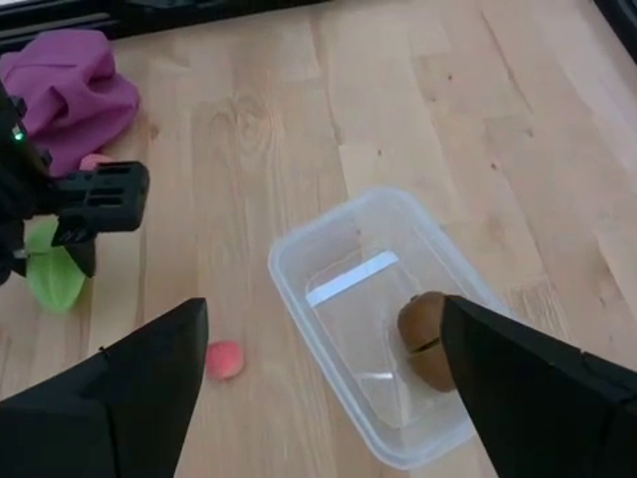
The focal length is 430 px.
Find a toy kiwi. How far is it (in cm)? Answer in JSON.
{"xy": [420, 316], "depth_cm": 29.1}
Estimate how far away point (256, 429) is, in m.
0.31
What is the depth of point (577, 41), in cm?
43.6
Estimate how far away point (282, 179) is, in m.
0.40
